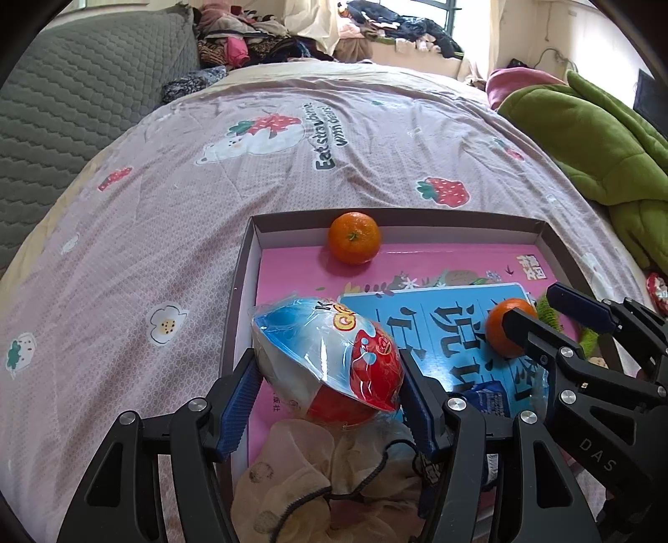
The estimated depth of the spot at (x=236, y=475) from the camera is 9.7 cm.
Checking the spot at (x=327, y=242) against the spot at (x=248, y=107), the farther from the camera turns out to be the spot at (x=248, y=107).
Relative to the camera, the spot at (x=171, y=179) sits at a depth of 26.2 cm.
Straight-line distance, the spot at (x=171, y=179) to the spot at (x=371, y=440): 34.1 cm.
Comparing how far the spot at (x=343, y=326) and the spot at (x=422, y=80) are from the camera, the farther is the spot at (x=422, y=80).
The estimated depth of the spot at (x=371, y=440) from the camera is 9.5 cm.
